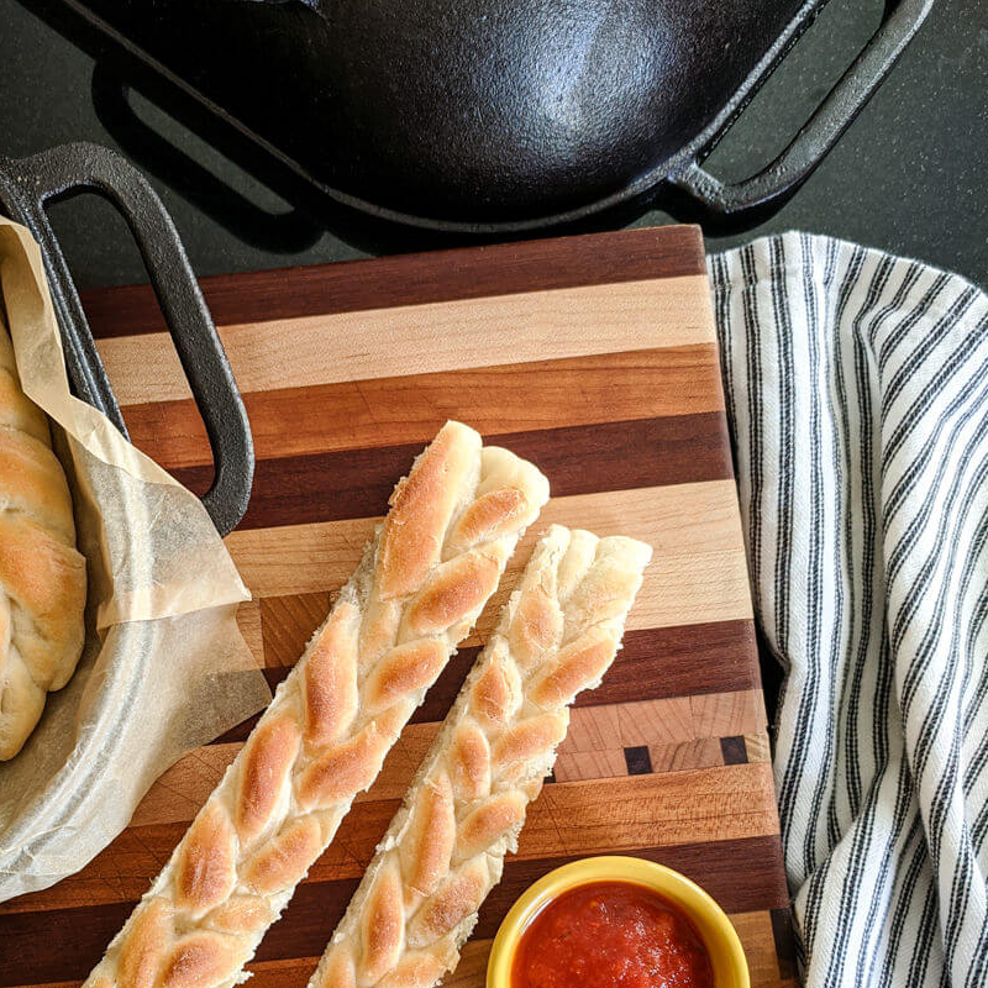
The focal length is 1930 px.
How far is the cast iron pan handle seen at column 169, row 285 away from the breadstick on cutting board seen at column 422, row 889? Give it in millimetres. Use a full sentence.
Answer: The vector from the cast iron pan handle seen at column 169, row 285 to the breadstick on cutting board seen at column 422, row 889 has a length of 193 millimeters.
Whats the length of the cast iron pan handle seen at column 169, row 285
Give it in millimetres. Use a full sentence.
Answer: The overall length of the cast iron pan handle seen at column 169, row 285 works out to 113 millimeters.
